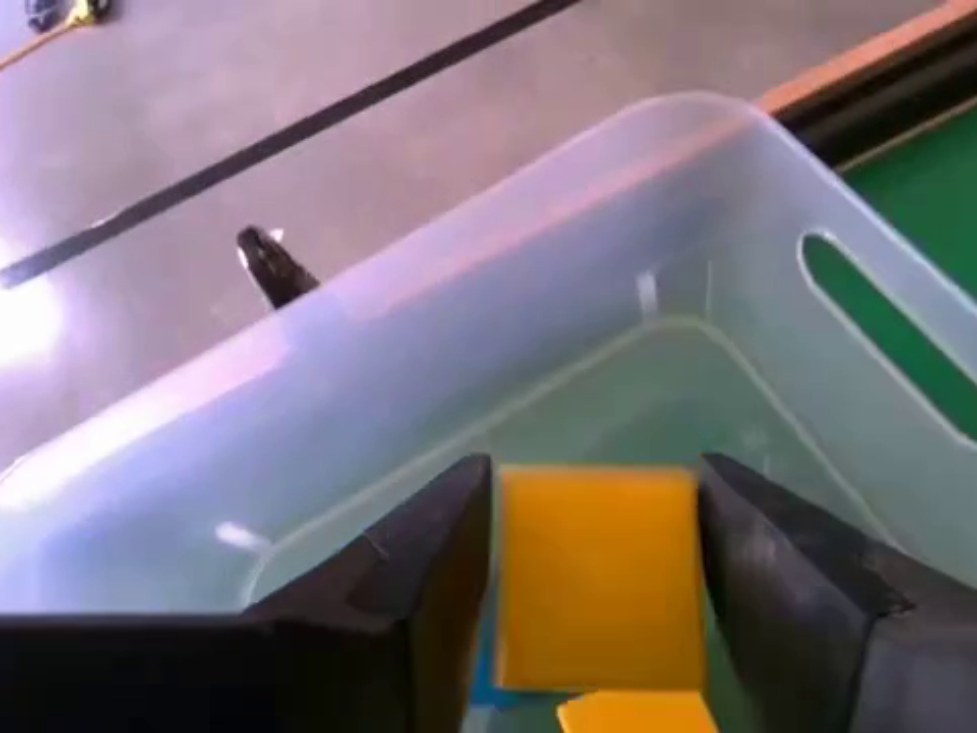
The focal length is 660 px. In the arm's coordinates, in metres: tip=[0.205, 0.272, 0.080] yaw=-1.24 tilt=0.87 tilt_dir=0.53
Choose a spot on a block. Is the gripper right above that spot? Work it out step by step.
Block: pixel (593, 565)
Going straight down, the gripper lands at: (600, 487)
Offset right in the image ≈ 0.000 m
Offset up in the image ≈ -0.015 m
Image right, in the arm's axes = (cos(yaw), sin(yaw)) = (cos(-1.24), sin(-1.24)) = (0.325, -0.946)
Image up, in the arm's axes = (-sin(yaw), cos(yaw)) = (0.946, 0.325)
Move = offset right × image right + offset up × image up = 0.000 × (0.325, -0.946) + (-0.015) × (0.946, 0.325) = (-0.014, -0.005) m
Target = tip + move = (0.205, 0.272) + (-0.014, -0.005) = (0.191, 0.267) m
Length of the move = √((-0.014)² + (-0.005)²) = 0.015 m
Lined up (within 0.02 m)? 0.015 < 0.02, so yes
